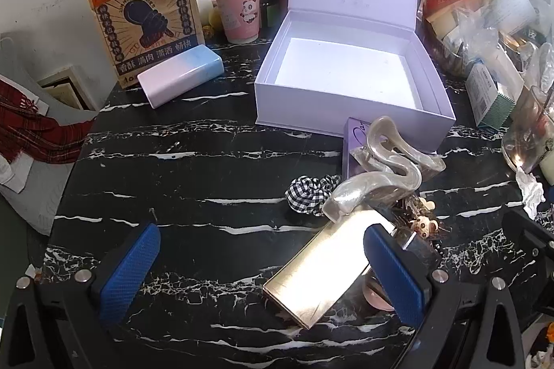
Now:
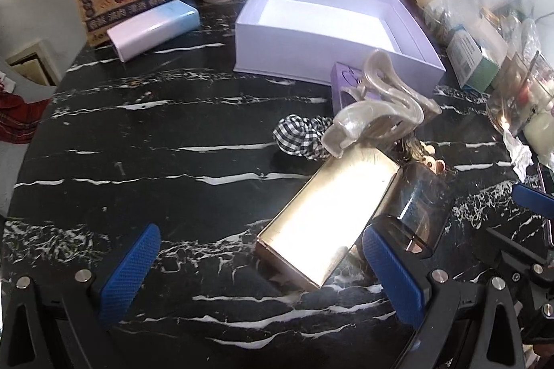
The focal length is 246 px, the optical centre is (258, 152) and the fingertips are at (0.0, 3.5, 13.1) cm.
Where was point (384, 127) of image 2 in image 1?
[383, 192]
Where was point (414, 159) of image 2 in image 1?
[411, 218]
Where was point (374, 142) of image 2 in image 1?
[374, 203]
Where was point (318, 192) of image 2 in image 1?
[317, 251]
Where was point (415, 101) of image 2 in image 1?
[415, 164]
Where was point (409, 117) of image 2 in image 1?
[405, 185]
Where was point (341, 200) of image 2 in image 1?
[336, 259]
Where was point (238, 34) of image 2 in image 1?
[257, 93]
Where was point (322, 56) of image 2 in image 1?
[336, 112]
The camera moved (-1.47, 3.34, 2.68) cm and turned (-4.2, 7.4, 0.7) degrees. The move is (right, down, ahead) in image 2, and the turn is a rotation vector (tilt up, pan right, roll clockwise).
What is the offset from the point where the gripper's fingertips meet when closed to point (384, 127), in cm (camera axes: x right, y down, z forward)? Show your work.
Same point in image 1: (383, 192)
Lens distortion: too large to triangulate
Depth by eye ~ 14.6 cm
Right of the camera ~ 8.3 cm
Down from the camera ~ -1.6 cm
Offset = (right, down, depth) - fingertips = (8.3, -1.6, 14.6) - (0.0, 3.5, 13.1) = (8.3, -5.1, 1.5) cm
Would closing now pinch that exact spot? no
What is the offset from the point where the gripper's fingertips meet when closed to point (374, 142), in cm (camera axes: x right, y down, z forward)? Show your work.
Same point in image 1: (374, 203)
Lens distortion: too large to triangulate
Depth by eye ~ 16.2 cm
Right of the camera ~ 8.3 cm
Down from the camera ~ -0.7 cm
Offset = (right, down, depth) - fingertips = (8.3, -0.7, 16.2) - (0.0, 3.5, 13.1) = (8.3, -4.2, 3.1) cm
Would closing now pinch that exact spot? no
